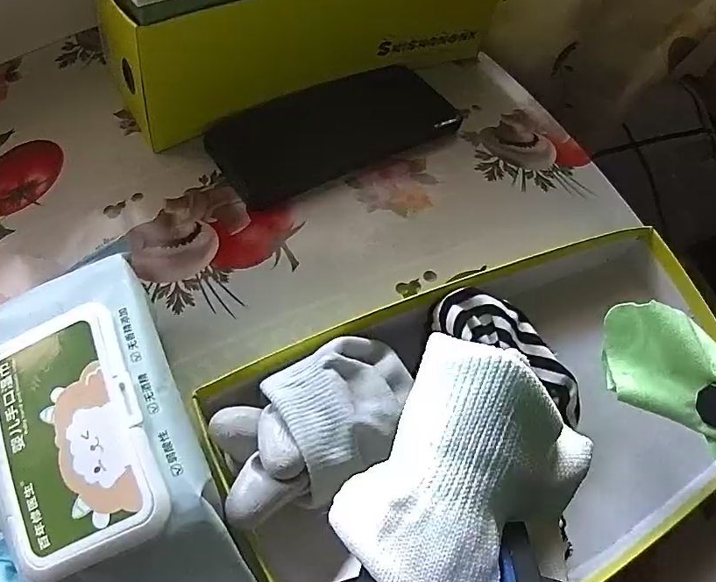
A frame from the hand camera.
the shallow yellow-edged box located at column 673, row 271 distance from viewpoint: 294 mm
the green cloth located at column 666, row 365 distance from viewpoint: 208 mm
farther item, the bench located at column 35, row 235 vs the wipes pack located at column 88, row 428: The bench
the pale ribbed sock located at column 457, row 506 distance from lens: 94 mm
